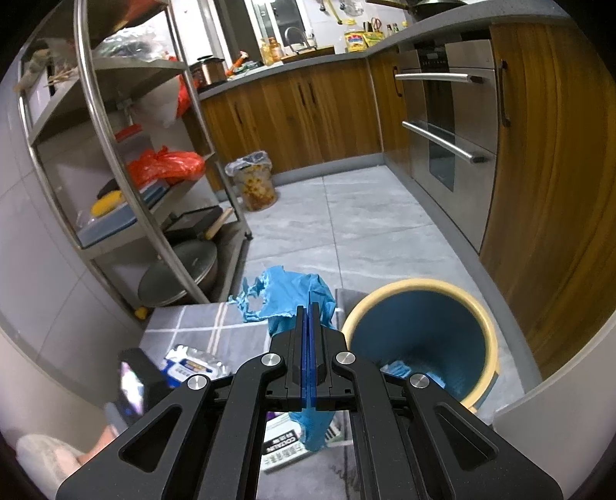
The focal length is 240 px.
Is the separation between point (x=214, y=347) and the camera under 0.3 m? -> no
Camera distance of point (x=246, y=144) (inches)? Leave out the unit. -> 54.3
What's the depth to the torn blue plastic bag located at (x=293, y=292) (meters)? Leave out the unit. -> 0.136
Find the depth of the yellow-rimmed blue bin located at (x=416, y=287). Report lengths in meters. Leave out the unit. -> 0.398
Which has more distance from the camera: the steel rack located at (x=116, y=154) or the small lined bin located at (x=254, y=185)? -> small lined bin
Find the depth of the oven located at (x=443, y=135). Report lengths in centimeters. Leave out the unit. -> 61.8
